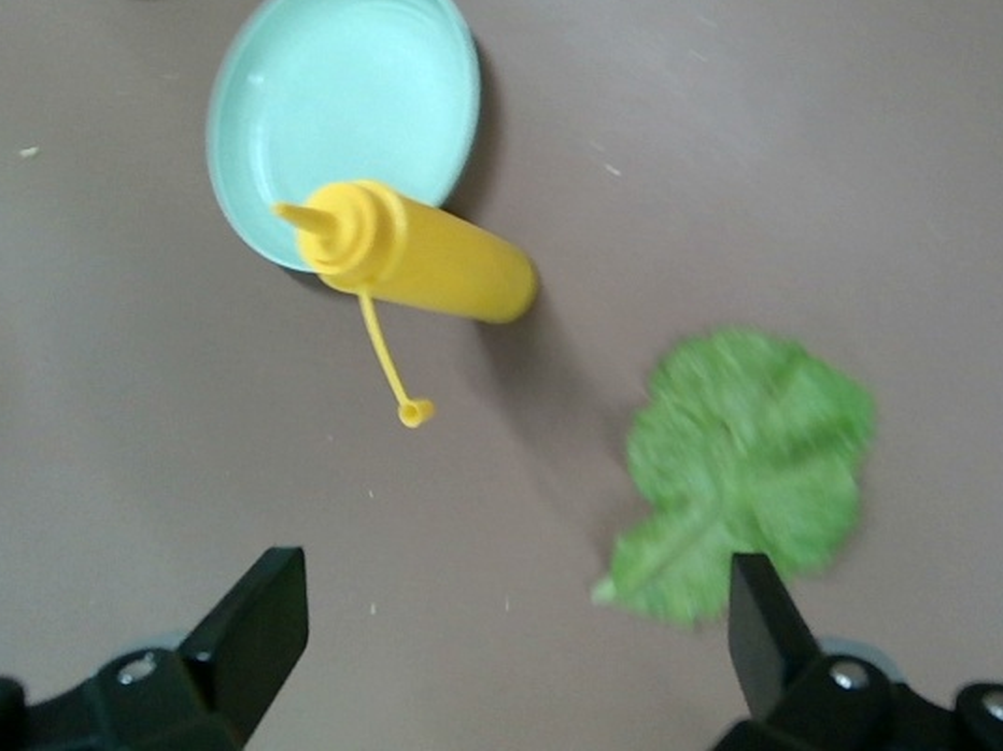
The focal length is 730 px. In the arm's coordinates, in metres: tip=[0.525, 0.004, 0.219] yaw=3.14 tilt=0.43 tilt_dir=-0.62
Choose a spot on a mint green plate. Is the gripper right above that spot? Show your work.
Mint green plate: at (350, 79)
Going straight down, the gripper lands at: (693, 474)
Error right in the image ≈ -0.214 m
Error up in the image ≈ 0.245 m
Image right, in the arm's axes = (cos(yaw), sin(yaw)) = (cos(3.14), sin(3.14)) = (-1.000, 0.002)
Image up, in the arm's axes = (-sin(yaw), cos(yaw)) = (-0.002, -1.000)
Move = error right * image right + error up * image up = -0.214 * (-1.000, 0.002) + 0.245 * (-0.002, -1.000) = (0.214, -0.245) m
Goal = tip + move = (0.525, 0.004) + (0.214, -0.245) = (0.739, -0.241) m
Distance to move = sqrt(0.214^2 + (-0.245)^2) = 0.325 m
Lined up (within 0.02 m)? 0.325 >= 0.02, so no
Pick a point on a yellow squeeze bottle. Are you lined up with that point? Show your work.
Yellow squeeze bottle: at (378, 245)
Going straight down, the gripper lands at: (693, 474)
Error right in the image ≈ -0.098 m
Error up in the image ≈ 0.099 m
Image right, in the arm's axes = (cos(yaw), sin(yaw)) = (cos(3.14), sin(3.14)) = (-1.000, 0.002)
Image up, in the arm's axes = (-sin(yaw), cos(yaw)) = (-0.002, -1.000)
Move = error right * image right + error up * image up = -0.098 * (-1.000, 0.002) + 0.099 * (-0.002, -1.000) = (0.098, -0.099) m
Goal = tip + move = (0.525, 0.004) + (0.098, -0.099) = (0.623, -0.095) m
Distance to move = sqrt(0.098^2 + (-0.099)^2) = 0.139 m
Lined up (within 0.02 m)? 0.139 >= 0.02, so no
